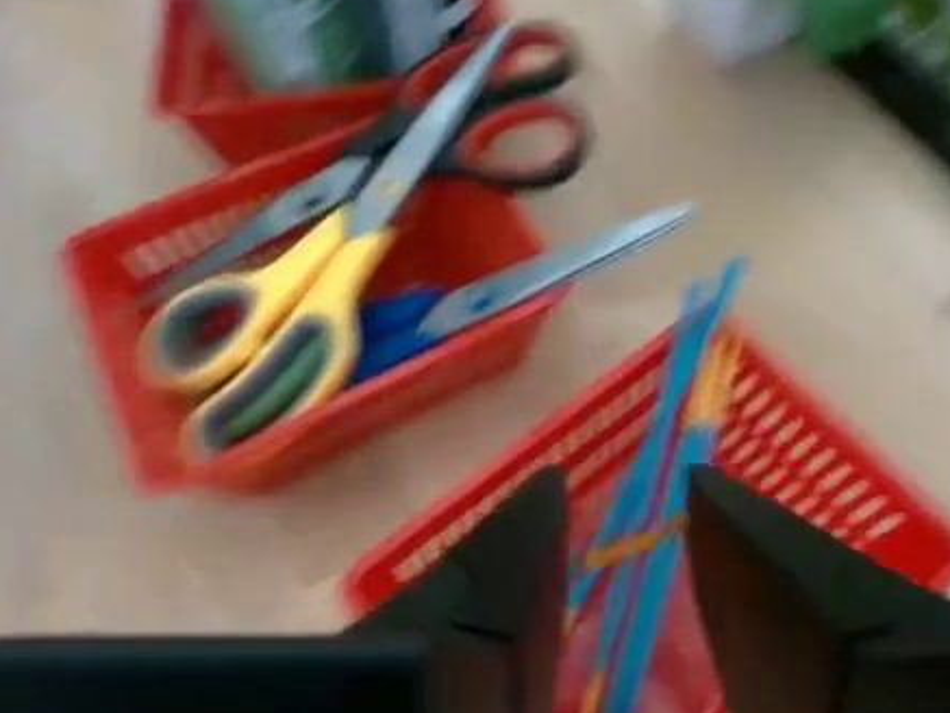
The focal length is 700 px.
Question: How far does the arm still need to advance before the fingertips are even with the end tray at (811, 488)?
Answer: roughly 111 mm

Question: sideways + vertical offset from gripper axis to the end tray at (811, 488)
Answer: 75 mm right, 63 mm down

